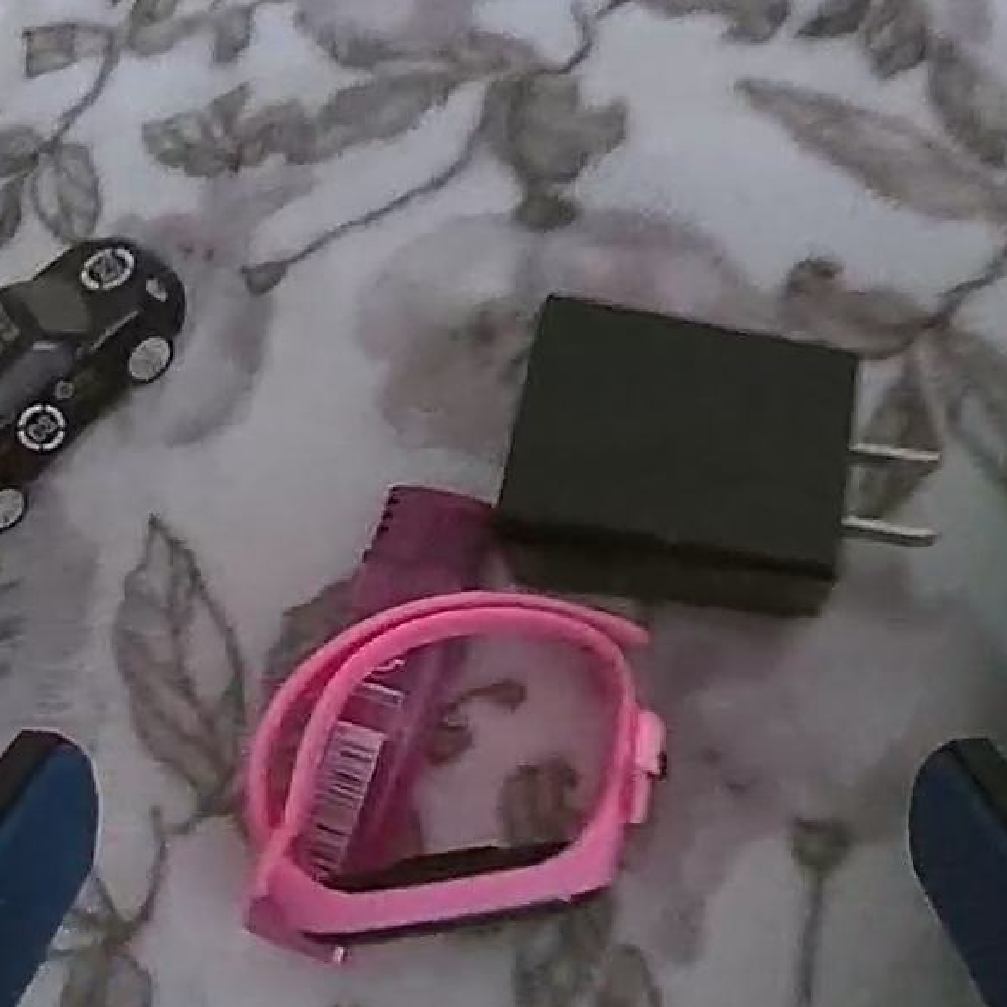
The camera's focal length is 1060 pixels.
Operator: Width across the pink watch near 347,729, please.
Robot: 6.1 cm
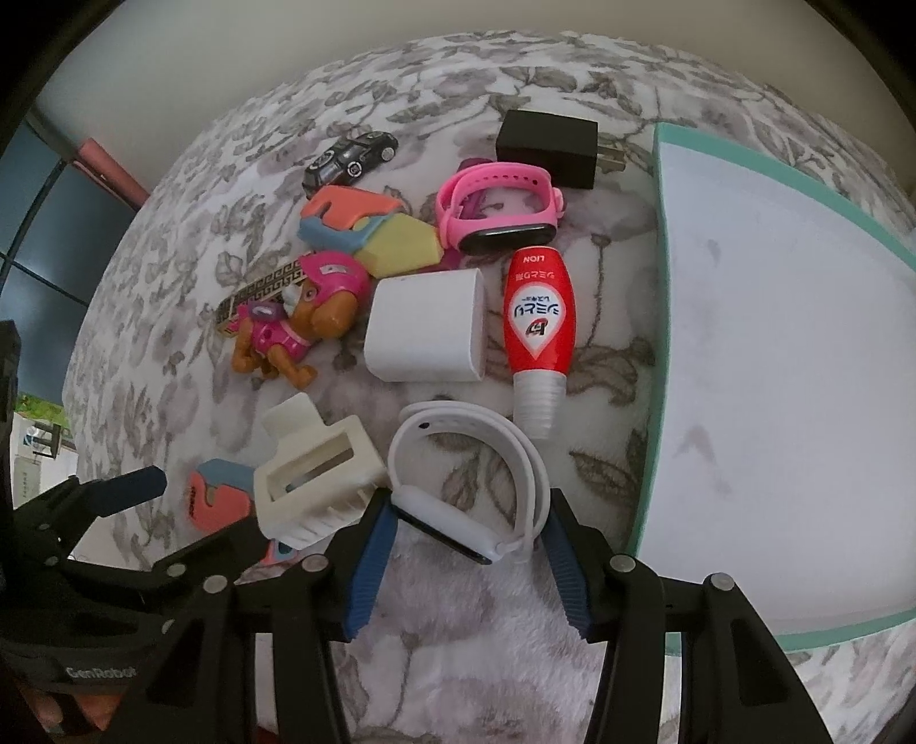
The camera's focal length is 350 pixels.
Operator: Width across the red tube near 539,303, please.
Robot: 2.5 cm
